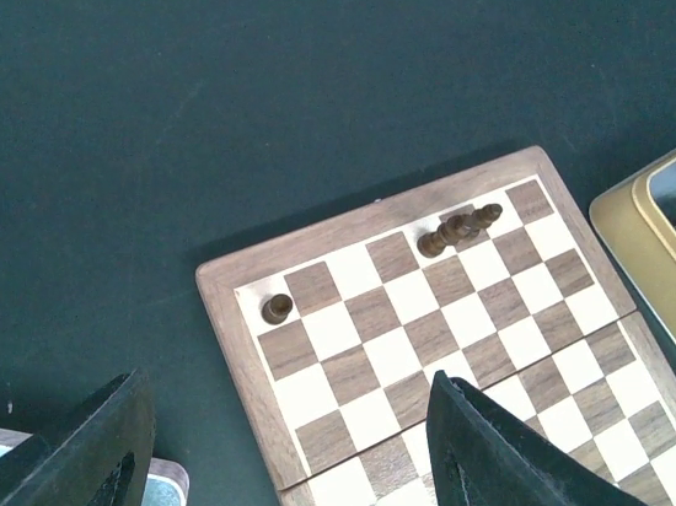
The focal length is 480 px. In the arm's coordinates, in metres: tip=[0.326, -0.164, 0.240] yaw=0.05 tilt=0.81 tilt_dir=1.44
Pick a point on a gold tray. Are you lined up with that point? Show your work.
Gold tray: at (636, 214)
Spot straight below the gripper: (230, 405)
Gap right in the image ≈ 0.292 m
Gap up in the image ≈ 0.135 m
Image right, in the arm's axes = (cos(yaw), sin(yaw)) = (cos(0.05), sin(0.05)) = (0.999, 0.050)
Image up, in the arm's axes = (-sin(yaw), cos(yaw)) = (-0.050, 0.999)
Move = gap right × image right + gap up × image up = 0.292 × (0.999, 0.050) + 0.135 × (-0.050, 0.999) = (0.285, 0.149) m
Target = tip + move = (0.326, -0.164) + (0.285, 0.149) = (0.611, -0.015) m
Length of the move = √(0.285² + 0.149²) = 0.322 m
Lined up (within 0.02 m)? 0.322 ≥ 0.02, so no
